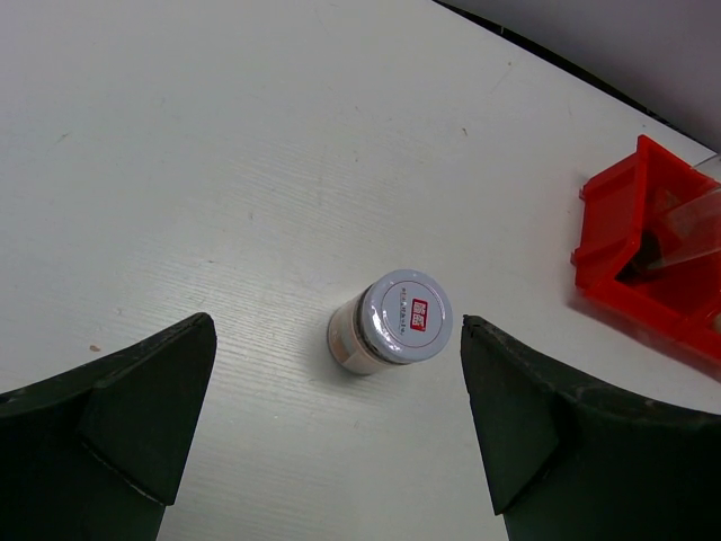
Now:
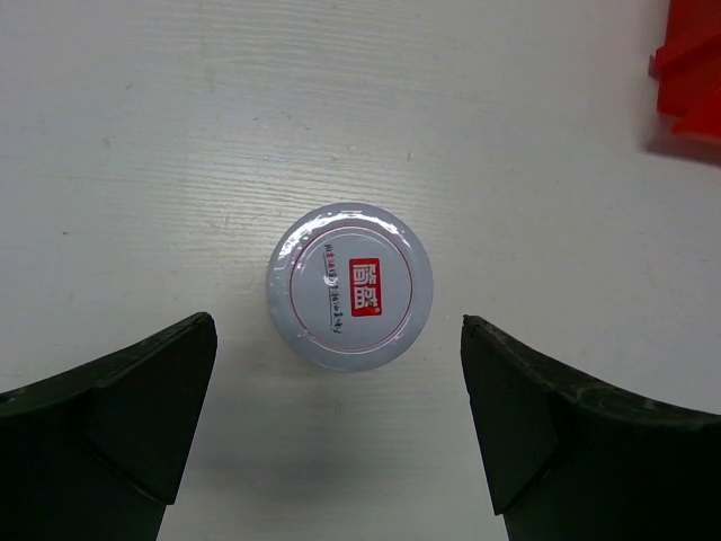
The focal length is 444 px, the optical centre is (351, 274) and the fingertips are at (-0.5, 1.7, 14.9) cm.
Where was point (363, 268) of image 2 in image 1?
[419, 305]
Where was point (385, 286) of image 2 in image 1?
[429, 317]
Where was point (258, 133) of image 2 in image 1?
[341, 235]
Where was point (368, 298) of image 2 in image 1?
[419, 321]
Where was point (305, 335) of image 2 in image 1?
[384, 331]
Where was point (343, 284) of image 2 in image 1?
[407, 310]
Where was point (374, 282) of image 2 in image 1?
[423, 313]
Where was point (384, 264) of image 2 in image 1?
[430, 306]
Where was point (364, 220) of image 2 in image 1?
[423, 282]
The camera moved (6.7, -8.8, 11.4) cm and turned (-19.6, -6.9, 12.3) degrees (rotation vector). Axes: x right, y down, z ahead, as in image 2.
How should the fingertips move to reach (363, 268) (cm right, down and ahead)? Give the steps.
Match in image 1: (419, 305)
Lens distortion: small
Corrected for the turn = (419, 305) rotated by (19.6, 6.9, -12.3) degrees = (468, 127)
Parallax in y = 127 − 268 = -141 px
Pixels from centre = 127 − 274 = -147 px
Depth = (focal length × move down − pixels from centre × move ahead) ÷ parallax = (444 × (-8.8) − (-147) × 11.4) ÷ (-141) = (-3907.2 − (-1675.8)) ÷ (-141) = -2231.4 ÷ (-141) = 15.8 cm
Right of the camera = (x − centre x) × depth ÷ focal length = (363 − 351) × 15.8 ÷ 444 = 0.4 cm
Down from the camera = (y − centre y) × depth ÷ focal length = (268 − 274) × 15.8 ÷ 444 = -0.2 cm
From the fingertips = (right, down, depth) − fingertips = (0.4, -0.2, 15.8) − (-0.5, 1.7, 14.9) = (0.9, -1.9, 0.9) cm
Would the fingertips close on that exact spot? no
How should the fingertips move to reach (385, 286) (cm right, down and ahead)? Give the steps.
Match in image 1: (429, 317)
Lens distortion: small
Corrected for the turn = (429, 317) rotated by (19.6, 6.9, -12.3) degrees = (480, 137)
Parallax in y = 137 − 286 = -149 px
Pixels from centre = 137 − 274 = -137 px
Depth = (focal length × move down − pixels from centre × move ahead) ÷ parallax = (444 × (-8.8) − (-137) × 11.4) ÷ (-149) = (-3907.2 − (-1561.8)) ÷ (-149) = -2345.4 ÷ (-149) = 15.7 cm
Right of the camera = (x − centre x) × depth ÷ focal length = (385 − 351) × 15.7 ÷ 444 = 1.2 cm
Down from the camera = (y − centre y) × depth ÷ focal length = (286 − 274) × 15.7 ÷ 444 = 0.4 cm
From the fingertips = (right, down, depth) − fingertips = (1.2, 0.4, 15.7) − (-0.5, 1.7, 14.9) = (1.7, -1.3, 0.8) cm
Would the fingertips close on that exact spot? no
